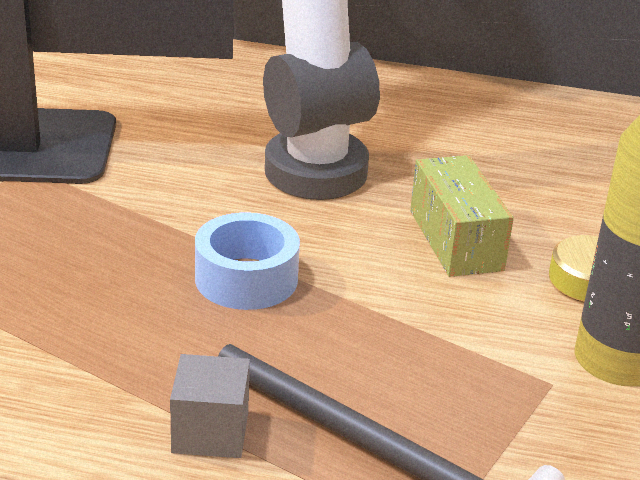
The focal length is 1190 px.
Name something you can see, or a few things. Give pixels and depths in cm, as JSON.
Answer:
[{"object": "block", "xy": [209, 406], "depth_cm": 98.7}]

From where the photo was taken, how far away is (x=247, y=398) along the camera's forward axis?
3.416 ft

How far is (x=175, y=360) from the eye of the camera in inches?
44.16

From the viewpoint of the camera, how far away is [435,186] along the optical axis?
1282mm

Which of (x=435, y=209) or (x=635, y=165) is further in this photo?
(x=435, y=209)

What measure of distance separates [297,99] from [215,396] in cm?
43.0

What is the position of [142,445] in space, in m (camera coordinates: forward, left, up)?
(1.025, 0.152, -0.176)

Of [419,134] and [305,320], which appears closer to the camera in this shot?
[305,320]

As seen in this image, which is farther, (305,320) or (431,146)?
(431,146)

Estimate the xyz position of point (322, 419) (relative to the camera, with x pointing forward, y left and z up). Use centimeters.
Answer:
(104.2, -0.2, -15.7)

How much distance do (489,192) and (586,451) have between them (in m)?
0.333

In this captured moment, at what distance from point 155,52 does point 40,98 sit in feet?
0.818

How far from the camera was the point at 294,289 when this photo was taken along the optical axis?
1223mm

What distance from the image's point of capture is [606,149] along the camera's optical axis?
1.517 metres

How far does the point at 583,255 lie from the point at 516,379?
190mm

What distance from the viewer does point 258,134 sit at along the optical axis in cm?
150.3

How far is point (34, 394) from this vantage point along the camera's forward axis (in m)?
1.073

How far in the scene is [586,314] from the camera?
1126mm
